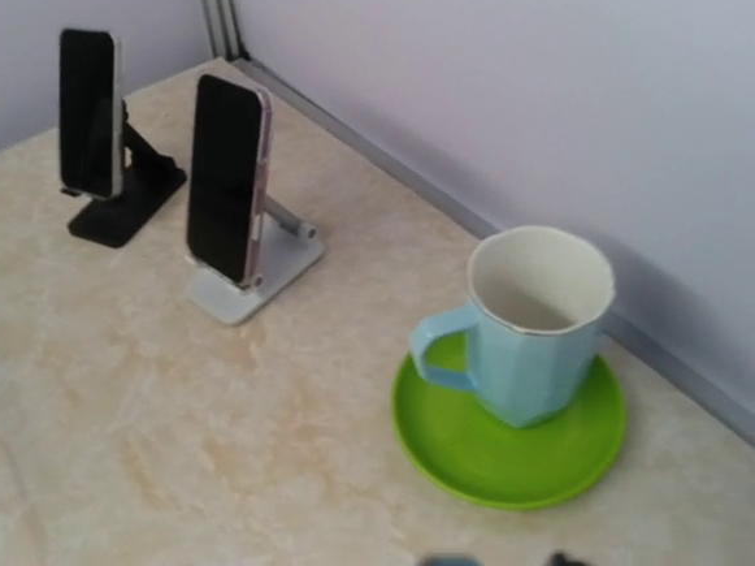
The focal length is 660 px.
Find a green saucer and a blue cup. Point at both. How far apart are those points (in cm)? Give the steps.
Green saucer: at (497, 465), depth ≈ 39.5 cm
Blue cup: at (539, 285), depth ≈ 39.9 cm
Offset across the image ≈ 11.4 cm
Depth offset = 39.9 - 39.5 = 0.4 cm
Total distance = √(offset across the image² + depth offset²) = √(11.4² + 0.4²) = 11.4 cm
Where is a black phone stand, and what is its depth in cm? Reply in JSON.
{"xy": [107, 221], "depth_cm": 60.6}
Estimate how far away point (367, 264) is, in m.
0.542
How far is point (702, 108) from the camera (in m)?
0.350
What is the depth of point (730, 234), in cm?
37.0
